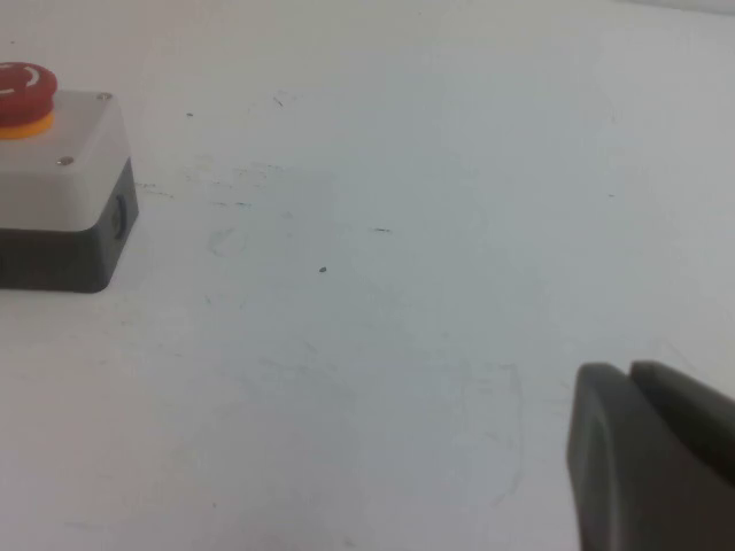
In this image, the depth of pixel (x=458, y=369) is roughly 30.3 centimeters.
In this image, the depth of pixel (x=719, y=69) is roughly 58.8 centimeters.
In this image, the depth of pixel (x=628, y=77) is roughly 56.3 centimeters.
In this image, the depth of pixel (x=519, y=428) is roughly 28.0 centimeters.
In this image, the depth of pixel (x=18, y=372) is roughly 28.7 centimeters.
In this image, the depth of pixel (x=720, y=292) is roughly 35.6 centimeters.
